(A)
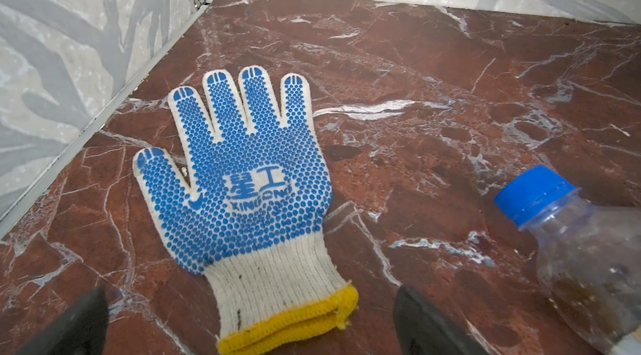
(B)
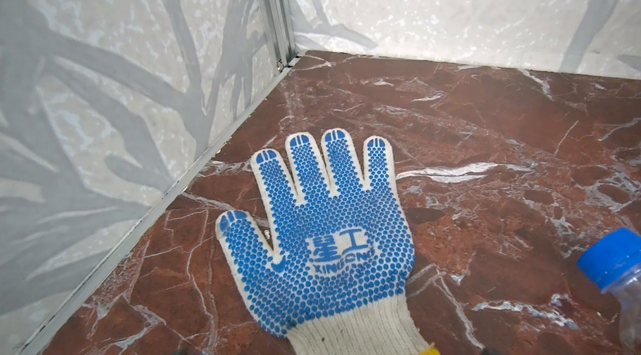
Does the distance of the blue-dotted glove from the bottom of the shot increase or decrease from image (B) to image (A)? Increase
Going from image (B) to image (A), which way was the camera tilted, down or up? Down
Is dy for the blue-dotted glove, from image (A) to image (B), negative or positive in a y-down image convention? Positive
